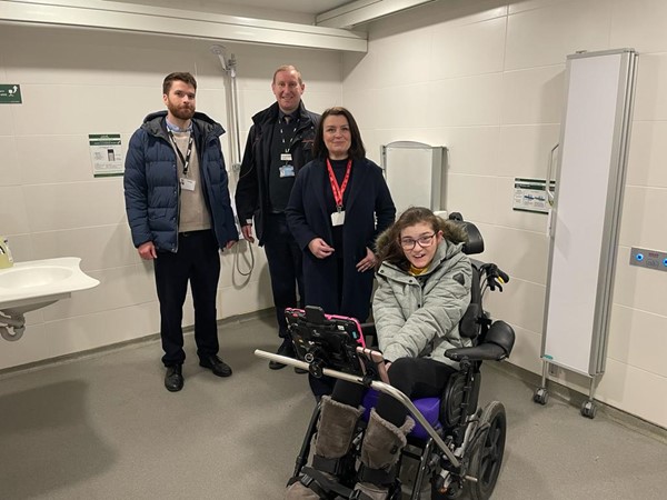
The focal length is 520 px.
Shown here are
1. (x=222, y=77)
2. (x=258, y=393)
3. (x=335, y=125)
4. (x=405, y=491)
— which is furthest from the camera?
(x=222, y=77)

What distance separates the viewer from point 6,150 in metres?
2.99

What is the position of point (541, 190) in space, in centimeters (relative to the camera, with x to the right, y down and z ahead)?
(112, -32, 279)

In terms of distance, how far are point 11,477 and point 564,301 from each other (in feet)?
8.84

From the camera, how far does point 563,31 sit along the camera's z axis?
2.59 meters

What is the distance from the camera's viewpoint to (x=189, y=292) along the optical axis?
375cm

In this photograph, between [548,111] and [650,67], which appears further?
[548,111]

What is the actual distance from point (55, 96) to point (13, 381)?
1.73 m

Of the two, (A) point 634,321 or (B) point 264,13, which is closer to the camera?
(A) point 634,321

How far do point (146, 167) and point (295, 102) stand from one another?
35.9 inches

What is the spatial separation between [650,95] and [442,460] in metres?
1.81

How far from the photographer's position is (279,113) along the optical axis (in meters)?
3.07

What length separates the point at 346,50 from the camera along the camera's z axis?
3811mm

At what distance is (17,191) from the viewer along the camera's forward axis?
3049 millimetres

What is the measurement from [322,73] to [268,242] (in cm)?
162

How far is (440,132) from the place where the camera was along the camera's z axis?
3342mm

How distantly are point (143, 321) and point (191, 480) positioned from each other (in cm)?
166

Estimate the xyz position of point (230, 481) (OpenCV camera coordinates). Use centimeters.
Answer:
(-44, 99, 220)

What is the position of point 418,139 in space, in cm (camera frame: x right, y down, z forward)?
(58, -75, 352)

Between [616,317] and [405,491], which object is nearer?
[405,491]

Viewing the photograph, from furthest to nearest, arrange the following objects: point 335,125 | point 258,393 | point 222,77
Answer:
point 222,77
point 258,393
point 335,125

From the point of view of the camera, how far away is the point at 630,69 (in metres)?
2.26

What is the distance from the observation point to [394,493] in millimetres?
1705
